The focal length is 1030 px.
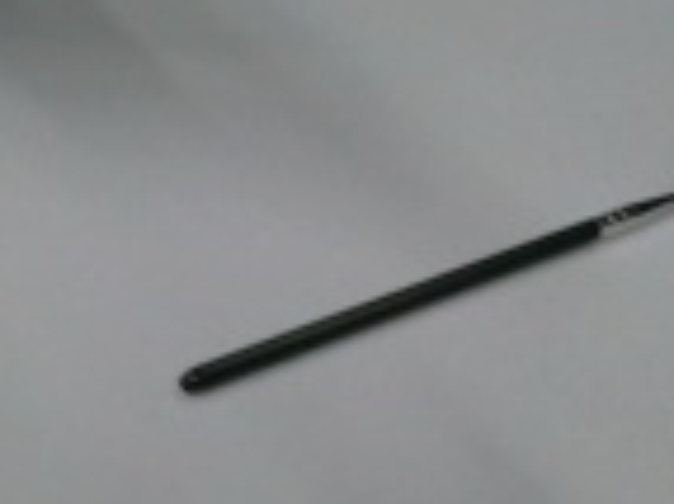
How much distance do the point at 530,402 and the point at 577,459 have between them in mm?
17

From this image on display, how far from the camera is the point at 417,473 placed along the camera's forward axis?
0.214 meters

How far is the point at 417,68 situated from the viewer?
0.319m

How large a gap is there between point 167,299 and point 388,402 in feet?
0.197

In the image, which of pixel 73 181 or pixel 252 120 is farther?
pixel 252 120

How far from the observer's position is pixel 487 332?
24.4 cm

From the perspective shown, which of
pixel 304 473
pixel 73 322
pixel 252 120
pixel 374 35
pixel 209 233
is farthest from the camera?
pixel 374 35

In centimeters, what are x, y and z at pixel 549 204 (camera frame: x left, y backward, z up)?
(-5.4, -27.7, 1.2)

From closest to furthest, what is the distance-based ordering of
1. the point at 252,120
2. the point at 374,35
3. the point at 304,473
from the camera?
1. the point at 304,473
2. the point at 252,120
3. the point at 374,35

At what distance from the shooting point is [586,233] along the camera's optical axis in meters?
0.266

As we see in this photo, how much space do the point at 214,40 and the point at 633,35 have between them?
0.130 m

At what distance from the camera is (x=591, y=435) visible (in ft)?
0.736

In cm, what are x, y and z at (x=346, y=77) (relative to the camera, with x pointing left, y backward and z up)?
(-0.2, -31.4, 5.1)

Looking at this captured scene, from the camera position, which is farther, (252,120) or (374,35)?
(374,35)

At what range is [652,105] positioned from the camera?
1.020ft

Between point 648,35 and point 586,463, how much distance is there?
0.552 feet

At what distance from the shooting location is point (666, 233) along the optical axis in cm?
27.2

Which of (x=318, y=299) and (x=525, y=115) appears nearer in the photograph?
(x=318, y=299)

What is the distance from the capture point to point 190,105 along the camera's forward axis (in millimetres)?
302

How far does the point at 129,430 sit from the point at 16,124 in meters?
0.116

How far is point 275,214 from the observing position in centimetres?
26.9

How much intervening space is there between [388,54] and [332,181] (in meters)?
0.063

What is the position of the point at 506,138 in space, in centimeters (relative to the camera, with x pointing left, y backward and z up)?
(-4.6, -29.6, 3.1)
